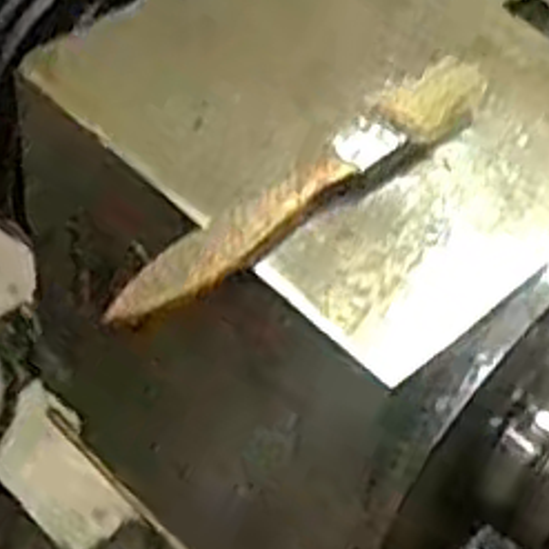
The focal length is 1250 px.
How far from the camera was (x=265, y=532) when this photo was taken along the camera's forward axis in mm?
614

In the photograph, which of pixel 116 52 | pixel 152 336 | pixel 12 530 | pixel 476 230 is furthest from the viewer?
pixel 12 530

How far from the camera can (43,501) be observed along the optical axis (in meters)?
0.620

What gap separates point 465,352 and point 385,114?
8.1 cm

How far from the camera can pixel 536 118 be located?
0.411 meters

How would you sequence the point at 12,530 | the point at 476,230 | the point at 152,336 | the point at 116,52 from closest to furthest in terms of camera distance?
the point at 476,230, the point at 116,52, the point at 152,336, the point at 12,530

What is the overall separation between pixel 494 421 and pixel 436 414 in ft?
0.131

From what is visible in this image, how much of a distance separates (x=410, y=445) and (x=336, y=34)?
0.565 ft

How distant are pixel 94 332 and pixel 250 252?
0.185m

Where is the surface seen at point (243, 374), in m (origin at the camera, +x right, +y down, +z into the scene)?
(-0.014, 0.046, 0.587)

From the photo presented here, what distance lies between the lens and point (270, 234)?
366 mm

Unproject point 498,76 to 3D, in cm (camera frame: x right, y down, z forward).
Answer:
(7.6, -6.7, 42.0)

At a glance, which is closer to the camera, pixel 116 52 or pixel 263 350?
pixel 116 52

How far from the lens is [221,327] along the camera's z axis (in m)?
0.571

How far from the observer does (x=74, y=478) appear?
624 mm

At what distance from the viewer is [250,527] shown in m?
0.610

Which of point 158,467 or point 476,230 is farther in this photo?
point 158,467

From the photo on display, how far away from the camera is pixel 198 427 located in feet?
1.911

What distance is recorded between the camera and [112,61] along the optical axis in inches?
16.96

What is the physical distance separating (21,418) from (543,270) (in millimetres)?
318

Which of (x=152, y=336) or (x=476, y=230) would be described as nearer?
(x=476, y=230)

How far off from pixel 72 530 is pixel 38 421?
0.058 metres

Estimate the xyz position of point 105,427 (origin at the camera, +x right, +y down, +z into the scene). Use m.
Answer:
(-0.074, 0.067, 0.554)
